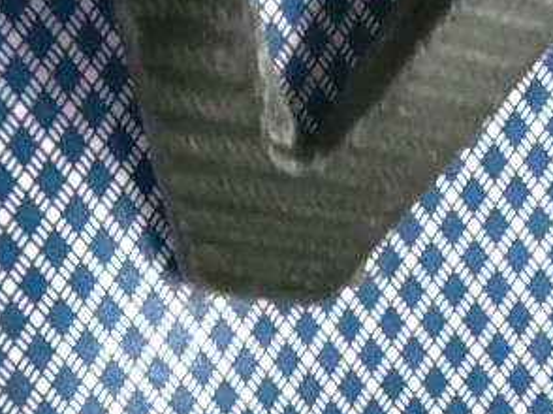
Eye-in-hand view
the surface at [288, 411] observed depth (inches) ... 2.7
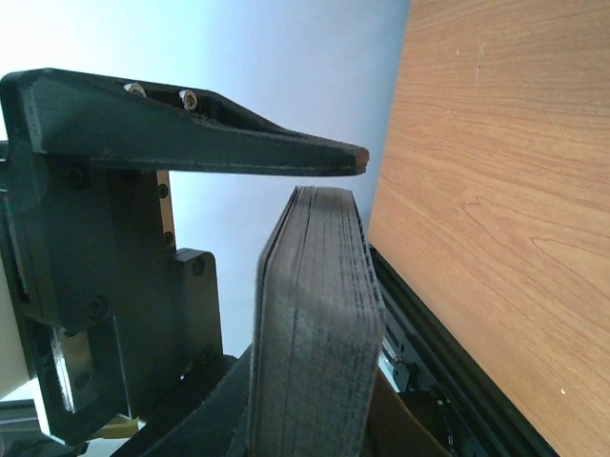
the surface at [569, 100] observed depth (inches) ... 9.5
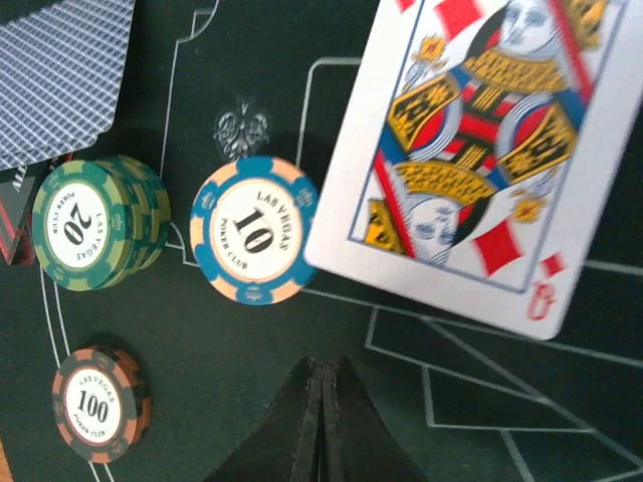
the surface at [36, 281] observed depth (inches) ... 6.1
